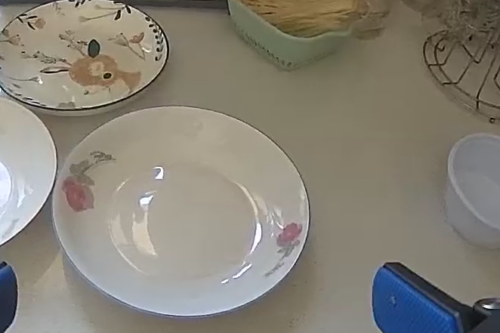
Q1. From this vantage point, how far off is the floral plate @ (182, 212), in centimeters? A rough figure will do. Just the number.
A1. 46

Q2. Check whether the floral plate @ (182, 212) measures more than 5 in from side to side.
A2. yes

